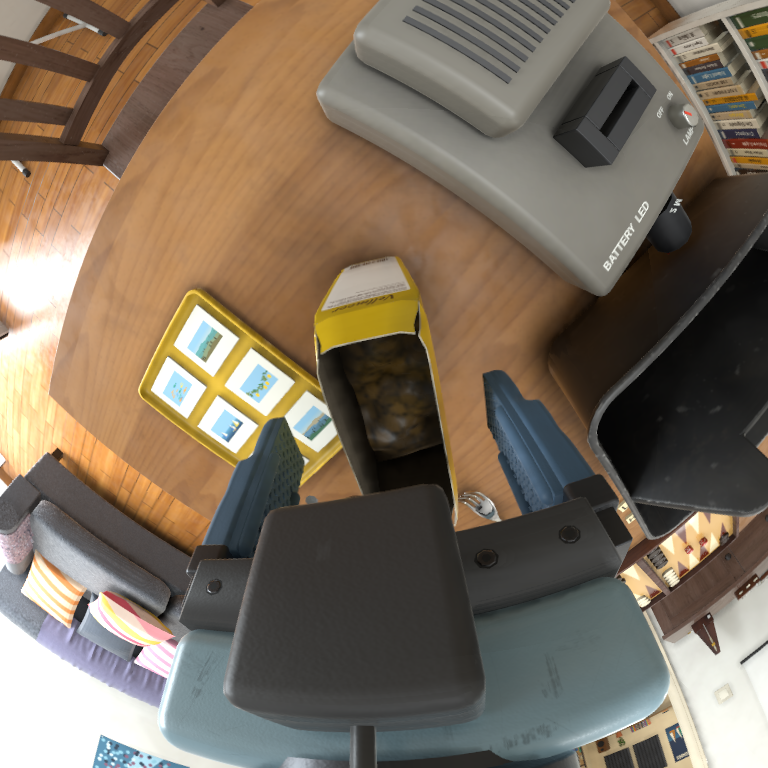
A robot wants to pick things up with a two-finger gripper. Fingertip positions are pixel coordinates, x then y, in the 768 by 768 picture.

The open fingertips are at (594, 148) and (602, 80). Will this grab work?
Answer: No

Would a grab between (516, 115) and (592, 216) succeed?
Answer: No

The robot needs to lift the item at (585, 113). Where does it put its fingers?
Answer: [[559, 68], [634, 155]]

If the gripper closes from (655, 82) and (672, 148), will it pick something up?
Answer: No

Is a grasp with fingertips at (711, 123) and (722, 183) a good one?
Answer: No

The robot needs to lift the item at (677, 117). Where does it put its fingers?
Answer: [[668, 91], [686, 142]]

